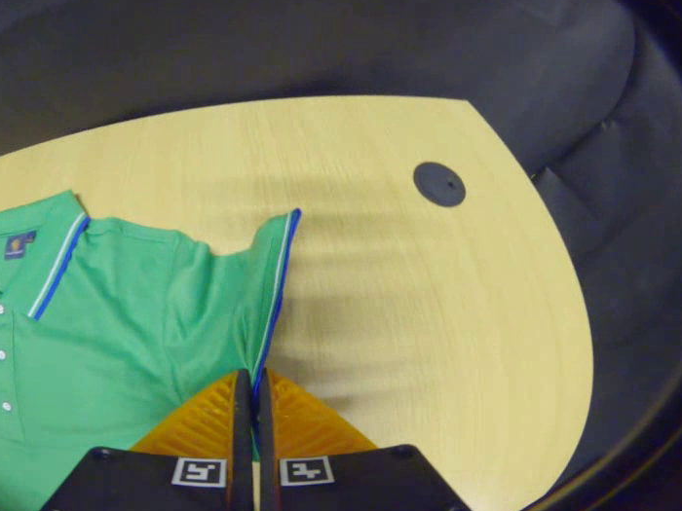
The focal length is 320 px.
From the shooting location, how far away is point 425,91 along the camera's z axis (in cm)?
34.3

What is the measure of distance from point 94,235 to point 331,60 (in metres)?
0.300

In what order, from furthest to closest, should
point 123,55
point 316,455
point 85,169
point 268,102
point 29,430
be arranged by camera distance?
point 268,102 > point 85,169 > point 123,55 > point 29,430 > point 316,455

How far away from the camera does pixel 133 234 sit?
20.0cm

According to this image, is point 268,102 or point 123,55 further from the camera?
point 268,102

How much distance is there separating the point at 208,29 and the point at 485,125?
35.5 cm

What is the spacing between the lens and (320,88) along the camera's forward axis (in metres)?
0.306

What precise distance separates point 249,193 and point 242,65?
0.510 ft

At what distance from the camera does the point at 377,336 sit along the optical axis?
21.3cm

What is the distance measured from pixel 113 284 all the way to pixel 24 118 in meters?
0.262

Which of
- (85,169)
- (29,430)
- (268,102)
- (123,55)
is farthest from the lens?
(268,102)

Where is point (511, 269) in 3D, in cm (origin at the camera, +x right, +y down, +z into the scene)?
(16.2, 1.7, 26.1)

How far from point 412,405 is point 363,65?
1.178 feet

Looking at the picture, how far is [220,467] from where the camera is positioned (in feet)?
0.200

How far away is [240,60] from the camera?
237 mm

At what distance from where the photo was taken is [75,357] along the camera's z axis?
14.6 centimetres

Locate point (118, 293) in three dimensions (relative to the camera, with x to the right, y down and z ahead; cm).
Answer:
(-15.2, 3.4, 17.7)

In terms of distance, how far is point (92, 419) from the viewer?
0.129m

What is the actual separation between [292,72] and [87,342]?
1.115 feet

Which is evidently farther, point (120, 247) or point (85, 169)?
point (85, 169)

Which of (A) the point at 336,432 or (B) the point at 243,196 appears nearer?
(A) the point at 336,432

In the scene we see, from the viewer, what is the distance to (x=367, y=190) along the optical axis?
10.47 inches

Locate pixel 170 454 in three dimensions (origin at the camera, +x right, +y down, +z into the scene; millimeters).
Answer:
(-44, 71, 66)
